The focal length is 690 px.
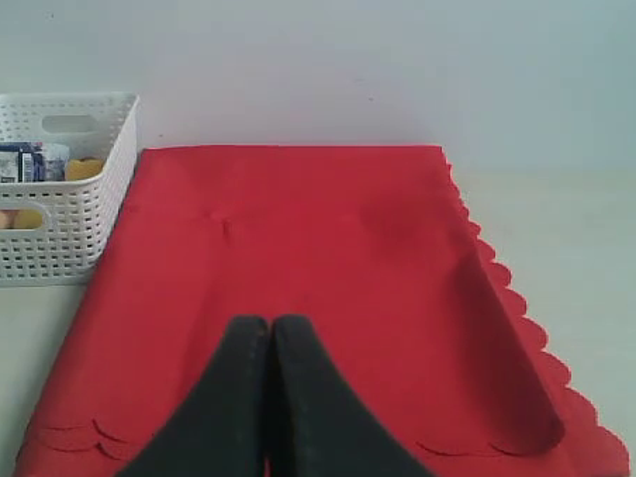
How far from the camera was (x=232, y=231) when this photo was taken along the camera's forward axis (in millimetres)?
574

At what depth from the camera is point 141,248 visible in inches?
20.84

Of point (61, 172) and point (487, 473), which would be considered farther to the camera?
point (61, 172)

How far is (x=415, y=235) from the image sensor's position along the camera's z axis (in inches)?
22.48

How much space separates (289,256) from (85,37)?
11.74 inches

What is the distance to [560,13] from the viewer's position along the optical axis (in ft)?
2.103

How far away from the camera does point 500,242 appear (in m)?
0.595

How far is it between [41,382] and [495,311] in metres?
0.292

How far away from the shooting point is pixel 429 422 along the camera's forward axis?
400mm

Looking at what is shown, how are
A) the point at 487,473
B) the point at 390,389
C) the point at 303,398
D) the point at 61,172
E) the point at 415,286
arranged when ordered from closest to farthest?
1. the point at 303,398
2. the point at 487,473
3. the point at 390,389
4. the point at 415,286
5. the point at 61,172

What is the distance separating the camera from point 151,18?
24.64 inches

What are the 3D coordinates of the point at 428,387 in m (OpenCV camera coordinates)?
(0.064, 0.086, 0.424)

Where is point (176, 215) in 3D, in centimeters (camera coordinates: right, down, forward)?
(-12.0, -1.9, 58.0)

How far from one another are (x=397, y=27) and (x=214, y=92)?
0.607 feet

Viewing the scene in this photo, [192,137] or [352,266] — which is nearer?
[352,266]

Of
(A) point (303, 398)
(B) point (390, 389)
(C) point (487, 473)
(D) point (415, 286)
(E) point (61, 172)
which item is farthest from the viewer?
(E) point (61, 172)

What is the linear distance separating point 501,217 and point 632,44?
0.208 meters

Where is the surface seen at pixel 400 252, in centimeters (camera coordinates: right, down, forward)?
(6.4, 1.1, 55.2)

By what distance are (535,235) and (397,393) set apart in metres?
0.250

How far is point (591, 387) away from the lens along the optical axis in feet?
1.461

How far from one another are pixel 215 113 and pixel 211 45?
6.8 centimetres

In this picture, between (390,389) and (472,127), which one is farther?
(472,127)

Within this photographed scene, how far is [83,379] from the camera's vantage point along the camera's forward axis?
0.404 meters
